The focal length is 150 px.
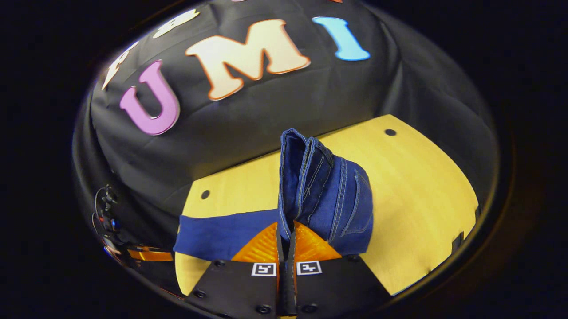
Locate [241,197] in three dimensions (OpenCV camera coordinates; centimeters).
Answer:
(-14.9, 13.7, 46.6)

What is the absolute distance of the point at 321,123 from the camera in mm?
584

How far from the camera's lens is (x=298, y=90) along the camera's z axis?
47.0cm

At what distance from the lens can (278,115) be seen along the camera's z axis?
1.727ft

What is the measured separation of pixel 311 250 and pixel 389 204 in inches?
12.84

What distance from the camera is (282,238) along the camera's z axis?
0.110 meters

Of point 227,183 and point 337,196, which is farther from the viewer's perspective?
point 227,183

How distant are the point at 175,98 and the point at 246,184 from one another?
1.557 feet

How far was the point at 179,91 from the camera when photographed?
34.9 centimetres

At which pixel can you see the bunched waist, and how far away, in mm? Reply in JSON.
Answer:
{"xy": [324, 191], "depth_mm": 171}

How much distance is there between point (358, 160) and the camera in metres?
0.425

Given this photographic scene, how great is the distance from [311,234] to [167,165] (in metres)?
0.727

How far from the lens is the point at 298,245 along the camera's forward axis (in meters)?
0.097

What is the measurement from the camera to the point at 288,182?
0.492ft

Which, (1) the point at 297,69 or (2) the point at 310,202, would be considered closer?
(2) the point at 310,202

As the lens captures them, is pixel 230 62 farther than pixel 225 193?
No

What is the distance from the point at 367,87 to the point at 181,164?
0.980m

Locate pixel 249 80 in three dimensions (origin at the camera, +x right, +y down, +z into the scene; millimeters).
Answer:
(-123, -323, 407)
